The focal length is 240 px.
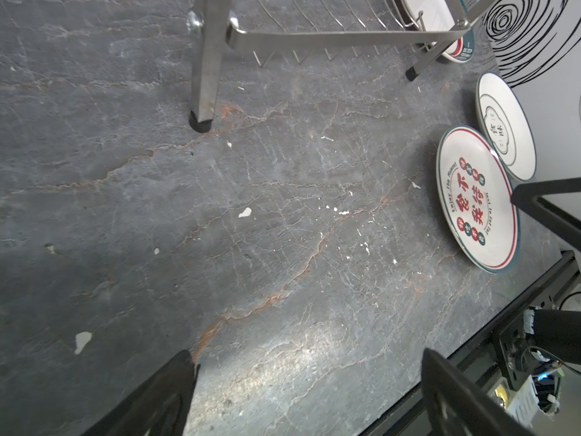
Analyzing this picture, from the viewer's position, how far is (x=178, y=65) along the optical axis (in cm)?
20.0

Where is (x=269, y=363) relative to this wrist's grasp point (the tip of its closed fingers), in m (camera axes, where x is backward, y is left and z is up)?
(-0.088, 0.021, -0.048)

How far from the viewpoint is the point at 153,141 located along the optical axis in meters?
0.180

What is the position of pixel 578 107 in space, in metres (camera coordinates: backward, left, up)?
(-0.452, -0.585, 0.210)

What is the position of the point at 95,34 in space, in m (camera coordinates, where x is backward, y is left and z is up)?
(-0.180, 0.132, 0.117)

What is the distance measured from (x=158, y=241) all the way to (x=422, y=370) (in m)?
0.163

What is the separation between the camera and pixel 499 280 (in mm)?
340

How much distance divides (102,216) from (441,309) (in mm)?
328

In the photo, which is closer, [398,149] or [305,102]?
[305,102]

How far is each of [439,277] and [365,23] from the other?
32.6cm

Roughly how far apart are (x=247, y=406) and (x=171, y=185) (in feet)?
0.498

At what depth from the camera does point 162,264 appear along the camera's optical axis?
16.7 centimetres

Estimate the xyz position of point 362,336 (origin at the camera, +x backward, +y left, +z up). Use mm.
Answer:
(-219, -67, -102)

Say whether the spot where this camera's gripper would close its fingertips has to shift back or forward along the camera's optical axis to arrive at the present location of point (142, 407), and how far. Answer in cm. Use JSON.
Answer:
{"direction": "back", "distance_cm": 2.5}

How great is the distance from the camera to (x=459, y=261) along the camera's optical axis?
30.7 cm

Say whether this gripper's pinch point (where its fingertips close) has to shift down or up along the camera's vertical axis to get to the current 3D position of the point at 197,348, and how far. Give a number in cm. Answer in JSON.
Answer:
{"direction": "down", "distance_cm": 2.8}

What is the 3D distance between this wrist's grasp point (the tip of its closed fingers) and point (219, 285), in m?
0.102

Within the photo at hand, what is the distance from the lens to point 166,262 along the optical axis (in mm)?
168

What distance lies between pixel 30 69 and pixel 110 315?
0.145 metres

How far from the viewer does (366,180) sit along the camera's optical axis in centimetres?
26.3

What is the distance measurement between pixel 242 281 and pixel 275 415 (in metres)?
0.092

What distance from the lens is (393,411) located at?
215 millimetres

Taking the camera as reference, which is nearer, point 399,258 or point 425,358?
point 425,358

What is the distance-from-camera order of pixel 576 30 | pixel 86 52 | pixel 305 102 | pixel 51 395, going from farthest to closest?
pixel 576 30 → pixel 305 102 → pixel 86 52 → pixel 51 395

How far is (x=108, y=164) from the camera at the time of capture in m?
0.166

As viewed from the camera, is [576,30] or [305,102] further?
[576,30]

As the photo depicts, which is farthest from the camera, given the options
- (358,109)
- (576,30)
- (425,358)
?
(576,30)
